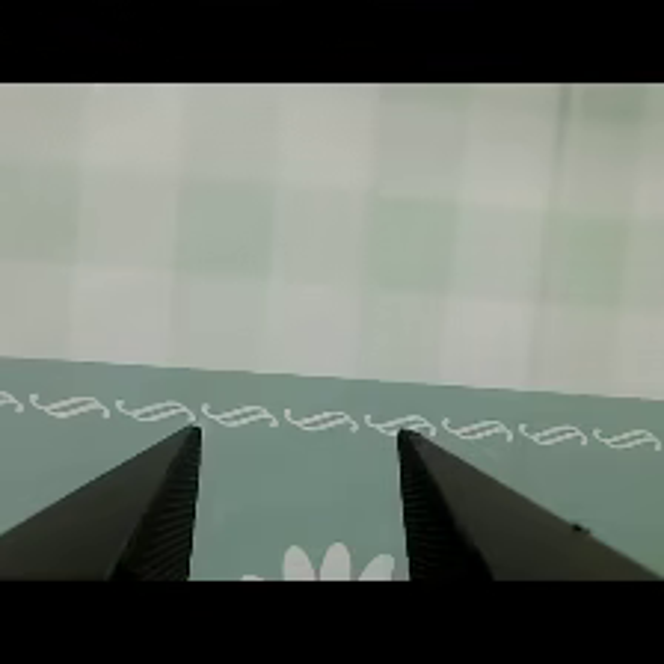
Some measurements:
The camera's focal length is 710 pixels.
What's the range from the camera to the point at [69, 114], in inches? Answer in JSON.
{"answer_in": 11.2}
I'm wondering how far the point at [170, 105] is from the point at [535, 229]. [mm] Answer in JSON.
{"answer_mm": 162}
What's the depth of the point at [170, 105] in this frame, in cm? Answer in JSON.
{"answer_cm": 28.8}
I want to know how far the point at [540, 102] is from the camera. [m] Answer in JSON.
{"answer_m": 0.304}
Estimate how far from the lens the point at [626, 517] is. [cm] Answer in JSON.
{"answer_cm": 32.0}
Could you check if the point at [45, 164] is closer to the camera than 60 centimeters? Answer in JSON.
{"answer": true}
